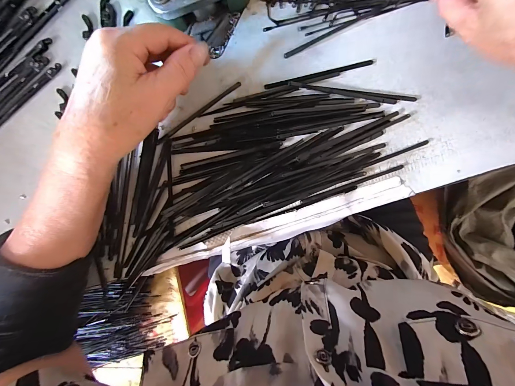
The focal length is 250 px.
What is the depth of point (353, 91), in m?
0.225
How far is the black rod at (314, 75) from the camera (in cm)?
22.8
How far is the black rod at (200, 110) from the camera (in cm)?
23.9
